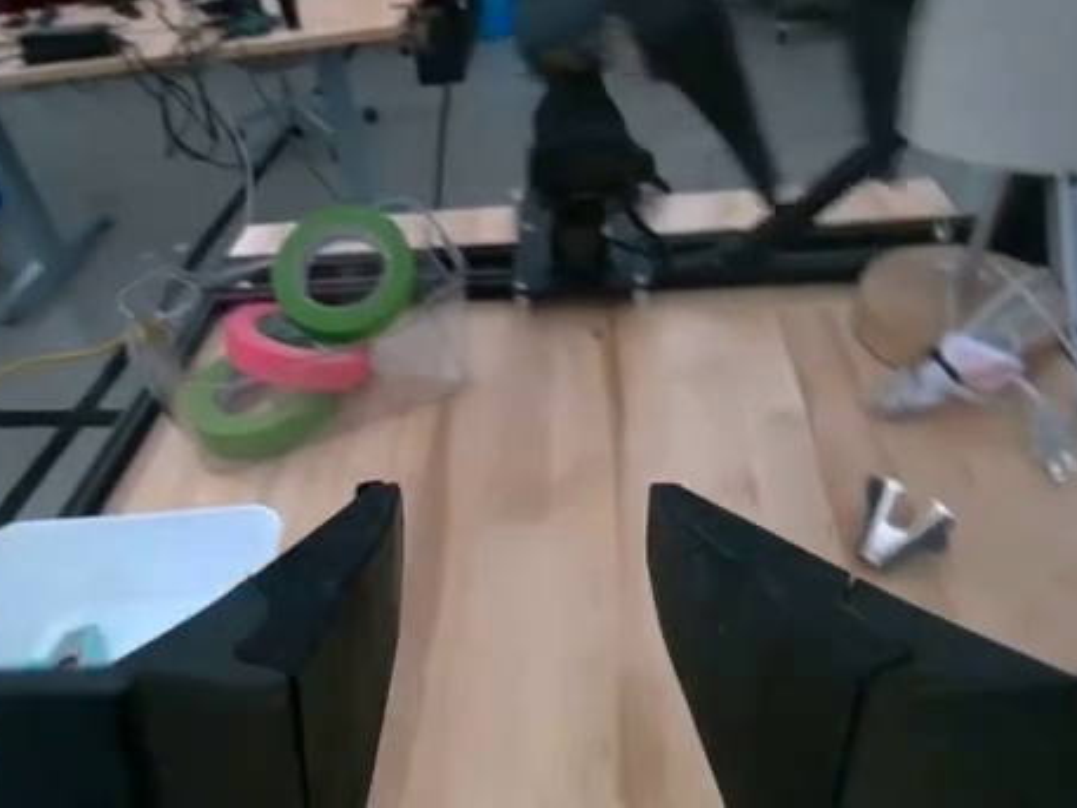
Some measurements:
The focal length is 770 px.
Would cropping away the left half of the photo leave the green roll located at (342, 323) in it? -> no
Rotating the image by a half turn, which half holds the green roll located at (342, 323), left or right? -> right
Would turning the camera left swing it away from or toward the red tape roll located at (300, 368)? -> toward
